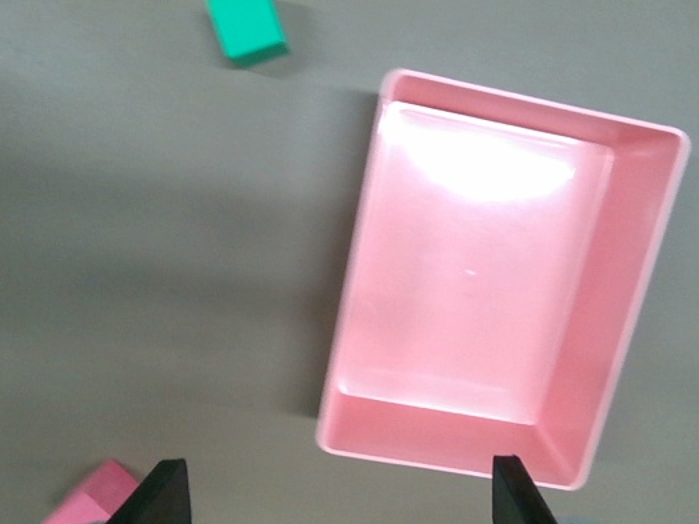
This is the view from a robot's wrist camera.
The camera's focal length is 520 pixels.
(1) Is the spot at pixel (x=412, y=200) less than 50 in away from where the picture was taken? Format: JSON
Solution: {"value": true}
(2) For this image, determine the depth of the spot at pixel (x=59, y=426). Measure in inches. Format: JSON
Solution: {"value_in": 21.7}
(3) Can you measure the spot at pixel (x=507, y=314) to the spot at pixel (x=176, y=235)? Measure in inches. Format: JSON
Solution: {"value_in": 13.3}
